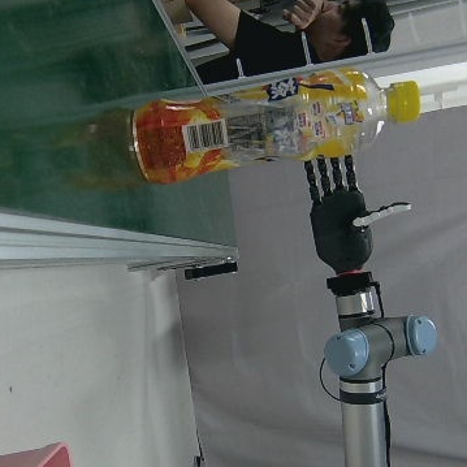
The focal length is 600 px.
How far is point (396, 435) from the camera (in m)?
1.53
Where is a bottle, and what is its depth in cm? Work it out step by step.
Pixel: (331, 113)
Edge pixels: (270, 84), (282, 157)
Span in the image = √((282 − 270)² + (157 − 84)²) = 74 px
Physical span ≈ 6.0 cm
Distance from the camera = focal length × physical span ÷ span in the image = 600 × 6.0 ÷ 74 = 48.6 cm
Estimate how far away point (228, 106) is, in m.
0.49
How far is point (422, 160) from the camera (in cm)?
146.9
